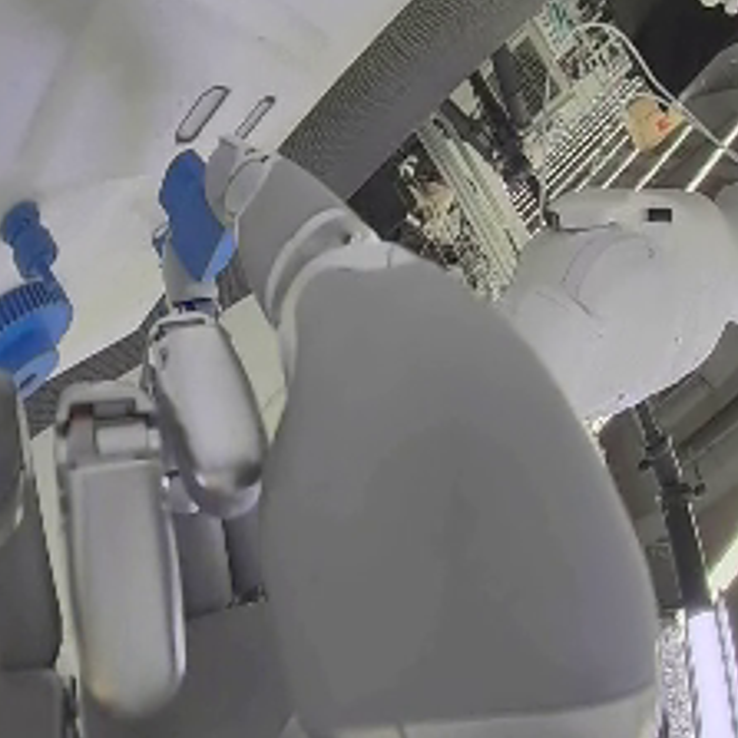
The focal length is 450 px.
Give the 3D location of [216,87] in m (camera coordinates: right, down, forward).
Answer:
(-0.052, -0.079, 0.138)

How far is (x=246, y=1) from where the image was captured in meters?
0.113

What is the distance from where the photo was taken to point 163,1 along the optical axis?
89mm

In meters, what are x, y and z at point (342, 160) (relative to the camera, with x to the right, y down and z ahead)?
(-0.024, -0.164, 0.420)

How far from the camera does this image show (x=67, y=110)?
0.093 meters

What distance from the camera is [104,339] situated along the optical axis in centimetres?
28.3

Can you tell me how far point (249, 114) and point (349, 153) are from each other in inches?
10.37

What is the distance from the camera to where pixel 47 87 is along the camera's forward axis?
8.2 centimetres

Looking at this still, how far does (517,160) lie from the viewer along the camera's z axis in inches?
27.77

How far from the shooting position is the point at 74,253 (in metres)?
0.156

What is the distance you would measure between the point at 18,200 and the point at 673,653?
78.3 cm

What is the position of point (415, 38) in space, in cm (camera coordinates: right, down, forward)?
(3.7, -18.6, 28.2)

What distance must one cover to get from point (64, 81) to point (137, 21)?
0.022 metres

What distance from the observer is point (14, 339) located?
0.139 meters

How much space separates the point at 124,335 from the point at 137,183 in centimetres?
19.1

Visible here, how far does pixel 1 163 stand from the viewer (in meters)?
0.087
